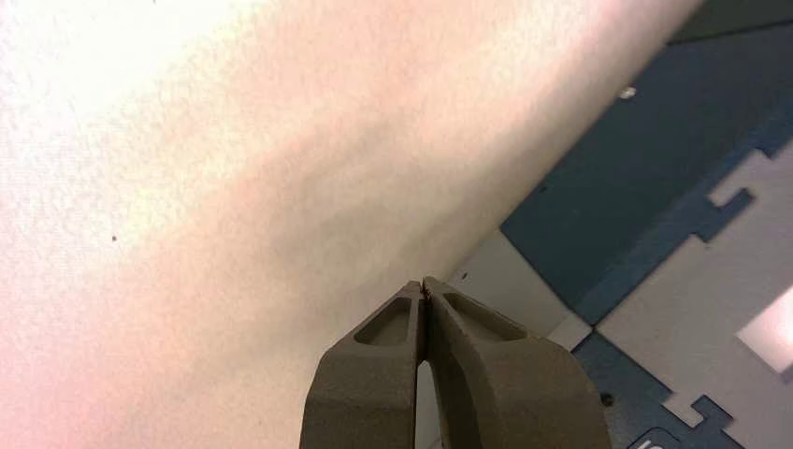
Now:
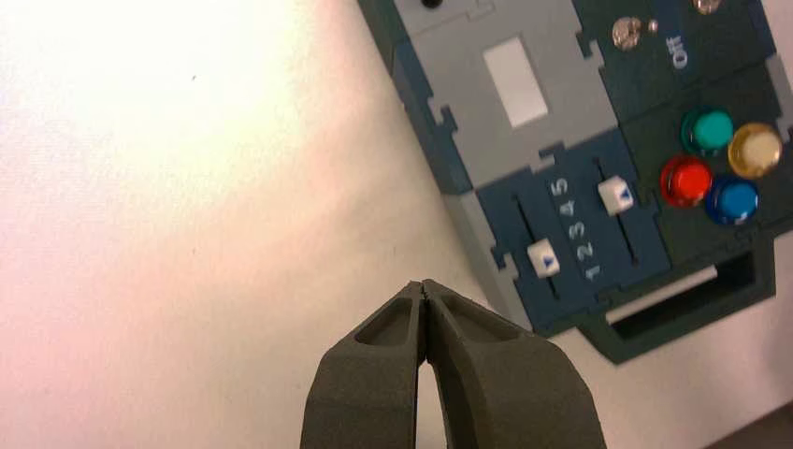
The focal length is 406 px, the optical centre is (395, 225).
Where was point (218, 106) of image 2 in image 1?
[151, 274]
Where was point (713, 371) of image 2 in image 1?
out of view
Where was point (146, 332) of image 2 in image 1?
out of view
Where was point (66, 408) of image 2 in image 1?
out of view
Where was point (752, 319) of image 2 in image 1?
out of view
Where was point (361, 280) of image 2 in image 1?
out of view
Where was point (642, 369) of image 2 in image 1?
out of view
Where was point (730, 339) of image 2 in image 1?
out of view
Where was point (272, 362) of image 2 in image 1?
out of view
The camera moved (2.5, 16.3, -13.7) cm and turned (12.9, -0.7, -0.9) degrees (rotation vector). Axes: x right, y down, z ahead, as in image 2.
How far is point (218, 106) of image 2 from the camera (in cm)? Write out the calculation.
In image 1: (151, 274)
Lens distortion: small
Without the rotation = (151, 274) rotated by (-12.9, 0.7, 0.9) degrees = (143, 366)
Parallax in y = 366 − 106 = 260 px
Pixels from centre = 366 − 225 = 141 px
Depth = (focal length × move down − pixels from centre × move ahead) / parallax = (406 × 16.3 − 141 × (-13.7)) / 260 = (6617.8 − (-1931.7)) / 260 = 8549.5 / 260 = 32.9 cm
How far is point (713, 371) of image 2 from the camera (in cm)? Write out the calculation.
In image 1: out of view, so can't triangulate
Depth by eye ≈ 36.2 cm
